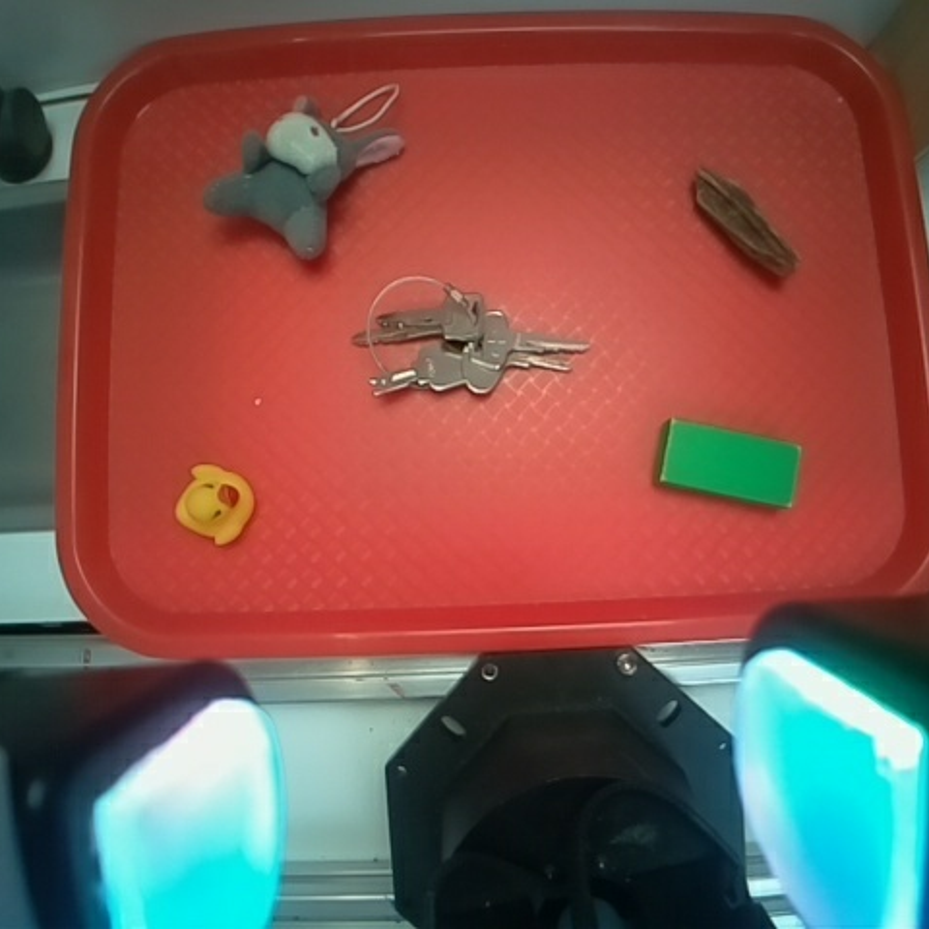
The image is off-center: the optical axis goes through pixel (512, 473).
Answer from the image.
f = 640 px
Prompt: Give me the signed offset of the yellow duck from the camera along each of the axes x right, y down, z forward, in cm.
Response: -13.0, 1.4, 27.9

